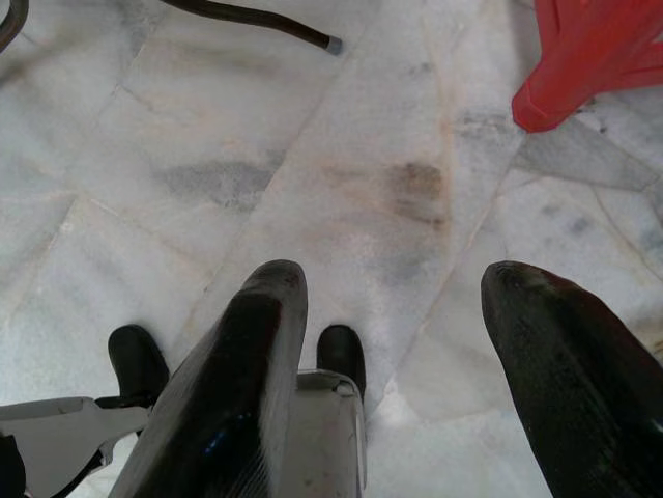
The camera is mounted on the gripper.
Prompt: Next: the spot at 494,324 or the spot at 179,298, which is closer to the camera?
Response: Looks like the spot at 494,324.

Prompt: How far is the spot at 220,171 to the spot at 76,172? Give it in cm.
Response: 25.5 cm

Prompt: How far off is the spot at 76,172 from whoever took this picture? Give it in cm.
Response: The camera is 71.1 cm from the spot at 76,172.

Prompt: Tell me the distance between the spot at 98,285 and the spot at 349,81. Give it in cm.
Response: Roughly 53.8 cm.

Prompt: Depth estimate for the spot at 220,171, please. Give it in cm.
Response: It's 69.3 cm away.

